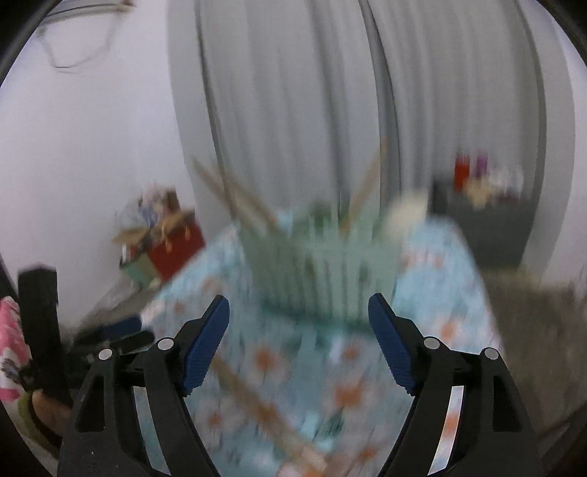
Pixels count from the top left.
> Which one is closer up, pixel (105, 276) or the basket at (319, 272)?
basket at (319, 272)
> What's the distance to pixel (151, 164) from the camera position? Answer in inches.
47.1
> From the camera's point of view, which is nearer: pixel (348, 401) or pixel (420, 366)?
pixel (420, 366)
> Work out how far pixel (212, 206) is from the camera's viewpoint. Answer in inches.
54.7
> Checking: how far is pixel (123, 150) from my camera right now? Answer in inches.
46.9
